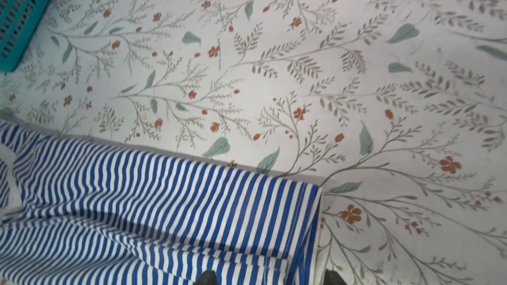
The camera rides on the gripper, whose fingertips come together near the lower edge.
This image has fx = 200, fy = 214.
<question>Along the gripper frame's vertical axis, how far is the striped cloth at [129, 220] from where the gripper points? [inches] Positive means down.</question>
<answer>2.4</answer>
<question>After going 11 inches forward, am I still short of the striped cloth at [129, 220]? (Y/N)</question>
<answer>N</answer>
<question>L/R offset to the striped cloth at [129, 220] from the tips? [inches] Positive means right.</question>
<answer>-6.1</answer>
